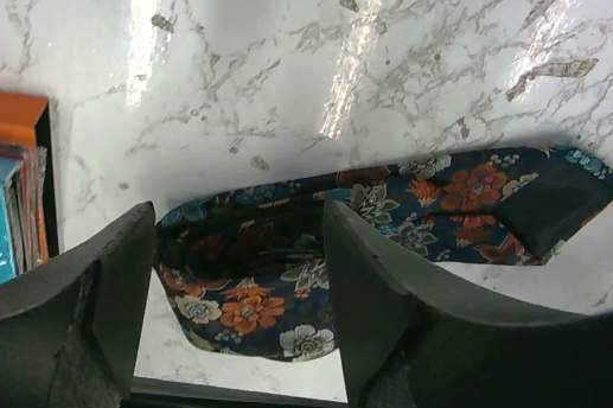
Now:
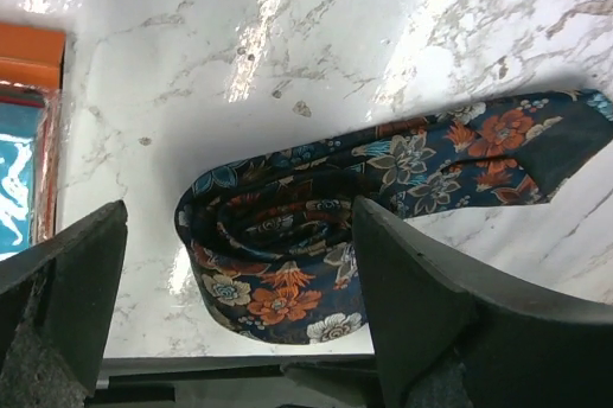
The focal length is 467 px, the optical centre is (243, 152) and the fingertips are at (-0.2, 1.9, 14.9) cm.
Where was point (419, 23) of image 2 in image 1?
[361, 87]
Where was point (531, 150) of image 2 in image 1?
[512, 206]
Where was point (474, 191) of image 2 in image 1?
[455, 246]
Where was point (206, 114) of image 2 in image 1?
[172, 165]
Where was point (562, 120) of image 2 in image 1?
[539, 177]
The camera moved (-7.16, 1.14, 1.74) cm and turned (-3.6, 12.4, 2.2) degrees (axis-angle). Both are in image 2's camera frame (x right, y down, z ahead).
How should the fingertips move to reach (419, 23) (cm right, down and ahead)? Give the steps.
Same point in image 1: (361, 87)
Lens distortion: small
With the camera's turn undone = (361, 87) rotated by (3.6, -12.4, -2.2) degrees = (255, 57)
Disparity in x = 255 - 419 = -164 px
Pixels from centre = 255 - 243 = 12 px
Depth = (focal length * move right - pixels from centre * move ahead) / disparity = (467 * (-7.16) - 12 * 1.74) / (-164) = (-3343.72 - 20.88) / (-164) = -3364.6 / (-164) = 20.5 cm
Right of the camera = (x - centre x) * depth / focal length = (419 - 243) * 20.5 / 467 = 7.7 cm
Down from the camera = (y - centre y) * depth / focal length = (23 - 152) * 20.5 / 467 = -5.7 cm
Offset = (right, down, depth) - fingertips = (7.7, -5.7, 20.5) - (-0.2, 1.9, 14.9) = (7.9, -7.6, 5.6) cm
Is that point where the fingertips would close? no
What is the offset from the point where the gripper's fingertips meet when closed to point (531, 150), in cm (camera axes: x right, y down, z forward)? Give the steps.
Same point in image 1: (512, 206)
Lens distortion: small
With the camera's turn undone = (512, 206) rotated by (3.6, -12.4, -2.2) degrees = (391, 165)
Disparity in x = 391 - 531 = -140 px
Pixels from centre = 391 - 243 = 148 px
Depth = (focal length * move right - pixels from centre * move ahead) / disparity = (467 * (-7.16) - 148 * 1.74) / (-140) = (-3343.72 - 257.52) / (-140) = -3601.24 / (-140) = 25.7 cm
Right of the camera ~ 16.0 cm
Down from the camera ~ -0.1 cm
Offset = (right, down, depth) - fingertips = (16.0, -0.1, 25.7) - (-0.2, 1.9, 14.9) = (16.2, -2.0, 10.8) cm
Is that point where the fingertips would close? no
